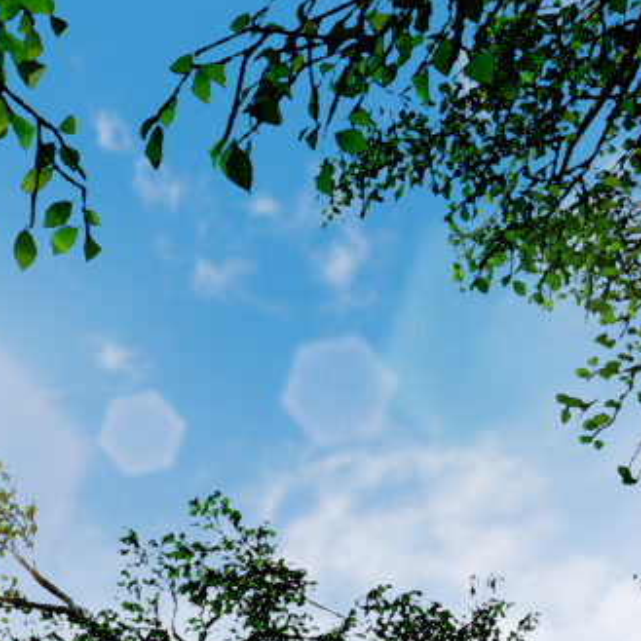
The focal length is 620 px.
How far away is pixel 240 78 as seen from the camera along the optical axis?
1833 millimetres

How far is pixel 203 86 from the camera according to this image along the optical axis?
1969 millimetres

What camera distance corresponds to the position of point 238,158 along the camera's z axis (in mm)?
1804

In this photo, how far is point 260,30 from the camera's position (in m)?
1.89

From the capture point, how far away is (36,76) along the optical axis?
1.37 m

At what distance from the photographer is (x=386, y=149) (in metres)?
7.08

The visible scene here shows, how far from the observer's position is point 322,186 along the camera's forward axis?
6.04 ft

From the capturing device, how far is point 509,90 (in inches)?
144
